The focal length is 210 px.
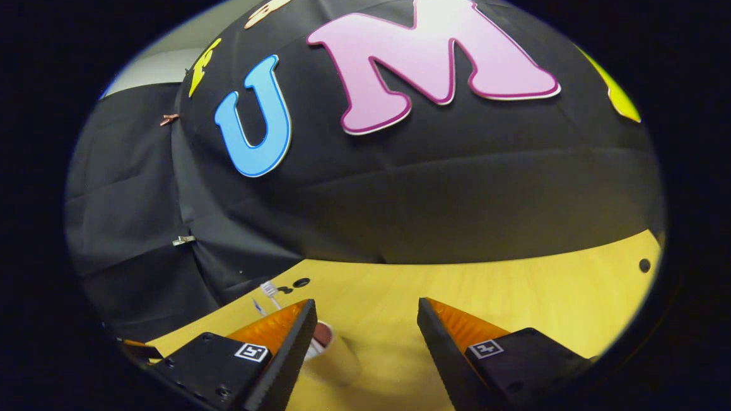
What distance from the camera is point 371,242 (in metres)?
0.451

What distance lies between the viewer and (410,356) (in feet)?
0.629

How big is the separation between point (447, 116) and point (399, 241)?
28.6 centimetres

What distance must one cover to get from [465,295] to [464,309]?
0.120ft

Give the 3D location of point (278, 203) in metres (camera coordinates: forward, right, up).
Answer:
(0.499, -0.228, 0.007)

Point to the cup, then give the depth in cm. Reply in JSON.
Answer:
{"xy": [334, 357], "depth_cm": 15.0}

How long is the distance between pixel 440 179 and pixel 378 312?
10.83 inches

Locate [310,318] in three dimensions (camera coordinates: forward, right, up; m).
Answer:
(0.117, -0.038, -0.089)

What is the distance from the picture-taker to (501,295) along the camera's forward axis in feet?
0.799

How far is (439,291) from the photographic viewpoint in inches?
12.64

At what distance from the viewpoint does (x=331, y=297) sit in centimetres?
38.9

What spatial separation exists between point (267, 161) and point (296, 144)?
102 mm

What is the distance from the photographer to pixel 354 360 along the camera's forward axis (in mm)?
185

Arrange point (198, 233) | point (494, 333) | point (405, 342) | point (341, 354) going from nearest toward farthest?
point (494, 333), point (341, 354), point (405, 342), point (198, 233)

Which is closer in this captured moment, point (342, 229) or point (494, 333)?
point (494, 333)

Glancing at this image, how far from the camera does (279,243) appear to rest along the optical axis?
0.619 meters

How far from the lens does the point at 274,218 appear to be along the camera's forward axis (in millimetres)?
550

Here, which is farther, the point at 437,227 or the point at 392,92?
the point at 437,227
